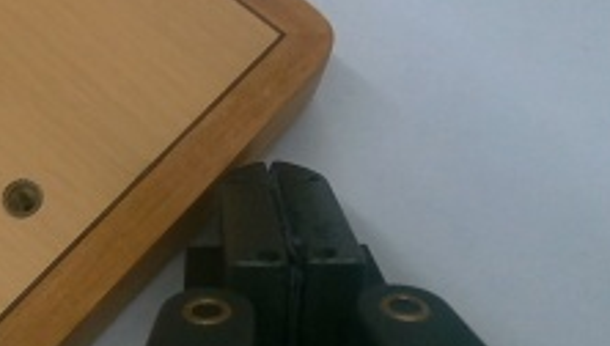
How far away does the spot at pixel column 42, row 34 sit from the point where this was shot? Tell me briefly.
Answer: About 4.0in from the camera.
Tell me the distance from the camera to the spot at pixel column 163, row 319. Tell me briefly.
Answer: Estimated at 2.6in.
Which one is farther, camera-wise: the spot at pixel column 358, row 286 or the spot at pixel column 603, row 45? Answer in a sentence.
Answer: The spot at pixel column 603, row 45 is the farther one.
